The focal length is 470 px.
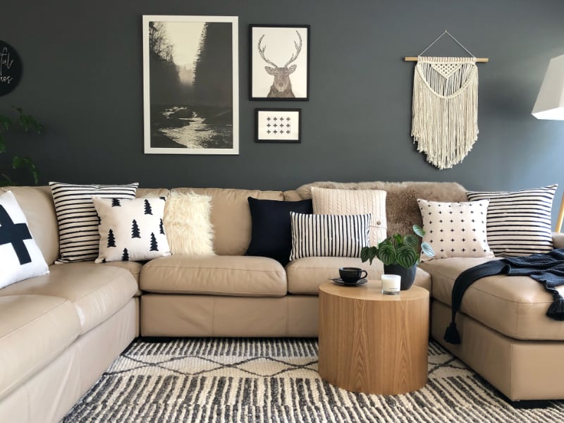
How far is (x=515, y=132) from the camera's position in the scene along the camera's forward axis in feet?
11.9

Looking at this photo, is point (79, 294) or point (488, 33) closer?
point (79, 294)

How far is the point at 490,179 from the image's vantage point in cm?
365

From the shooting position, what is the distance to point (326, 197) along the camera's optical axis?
120 inches

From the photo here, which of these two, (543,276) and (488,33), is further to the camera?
(488,33)

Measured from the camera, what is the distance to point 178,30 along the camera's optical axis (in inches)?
138

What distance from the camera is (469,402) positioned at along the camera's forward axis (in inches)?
74.0

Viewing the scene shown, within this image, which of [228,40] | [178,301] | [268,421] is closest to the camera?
[268,421]

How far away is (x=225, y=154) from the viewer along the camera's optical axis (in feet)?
11.8

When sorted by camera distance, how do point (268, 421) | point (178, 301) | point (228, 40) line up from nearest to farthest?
1. point (268, 421)
2. point (178, 301)
3. point (228, 40)

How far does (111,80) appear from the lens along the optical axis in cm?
354

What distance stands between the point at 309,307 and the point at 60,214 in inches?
60.1

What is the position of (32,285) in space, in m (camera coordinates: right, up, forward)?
(-1.01, -0.30, 1.90)

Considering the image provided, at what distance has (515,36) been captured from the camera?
11.8 ft

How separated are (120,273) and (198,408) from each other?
85 centimetres

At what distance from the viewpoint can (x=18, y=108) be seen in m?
3.44

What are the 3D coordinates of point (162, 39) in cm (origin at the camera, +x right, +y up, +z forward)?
(-90, 129, 351)

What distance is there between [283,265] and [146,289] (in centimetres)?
82

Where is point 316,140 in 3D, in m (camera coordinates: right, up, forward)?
(0.26, 0.54, 3.60)

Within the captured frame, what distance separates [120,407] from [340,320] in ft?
3.03

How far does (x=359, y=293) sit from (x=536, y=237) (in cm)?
151

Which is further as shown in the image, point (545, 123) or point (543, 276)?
point (545, 123)

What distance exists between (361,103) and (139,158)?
175cm
